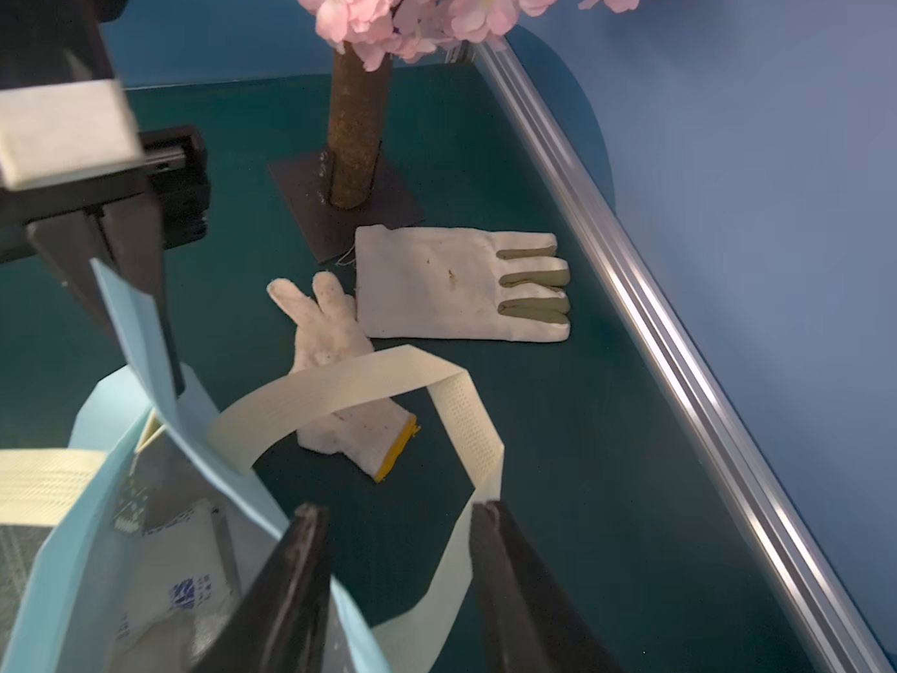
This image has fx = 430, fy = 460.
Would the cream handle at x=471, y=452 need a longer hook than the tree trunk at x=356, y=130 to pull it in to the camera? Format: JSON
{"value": "no"}
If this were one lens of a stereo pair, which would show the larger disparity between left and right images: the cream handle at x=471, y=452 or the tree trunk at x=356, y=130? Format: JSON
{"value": "the cream handle"}
